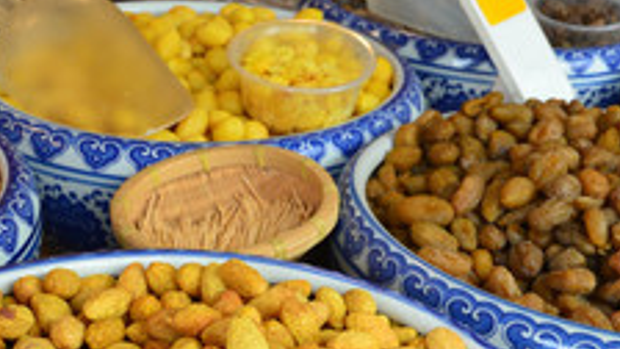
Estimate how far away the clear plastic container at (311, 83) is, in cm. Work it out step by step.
Opposite edges: (227, 61), (378, 61)
True size ≈ 16.9 cm
Apparent size = 378 − 227 = 151 px
Focal length ≈ 1060 px
Distance from the camera = focal length × true size / apparent size = 1060 × 16.9 / 151 = 118.6 cm
